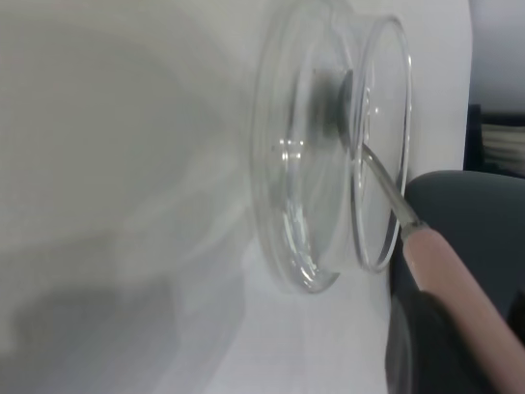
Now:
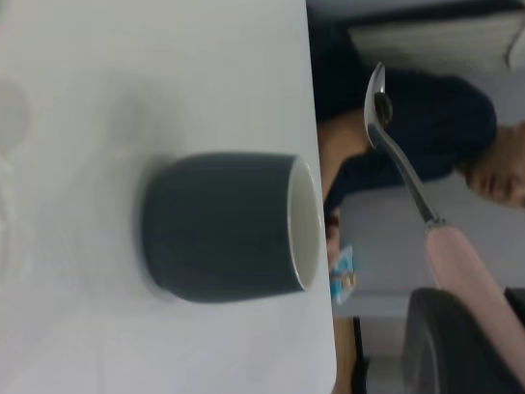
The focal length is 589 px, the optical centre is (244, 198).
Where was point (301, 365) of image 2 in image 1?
out of view
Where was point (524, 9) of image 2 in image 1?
out of view
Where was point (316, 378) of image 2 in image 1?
out of view
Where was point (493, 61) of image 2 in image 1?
out of view
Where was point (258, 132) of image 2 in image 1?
hidden
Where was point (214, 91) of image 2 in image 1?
[432, 125]
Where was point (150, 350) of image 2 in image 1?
[376, 354]
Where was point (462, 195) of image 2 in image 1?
out of view
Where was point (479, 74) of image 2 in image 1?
out of view
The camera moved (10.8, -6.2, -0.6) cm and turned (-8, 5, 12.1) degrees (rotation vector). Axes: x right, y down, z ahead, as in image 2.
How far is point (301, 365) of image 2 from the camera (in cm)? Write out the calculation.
Match in image 1: out of view, so can't triangulate
Estimated depth ≈ 66.3 cm
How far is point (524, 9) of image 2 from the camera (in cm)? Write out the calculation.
Match in image 1: out of view, so can't triangulate
Estimated depth ≈ 123.4 cm
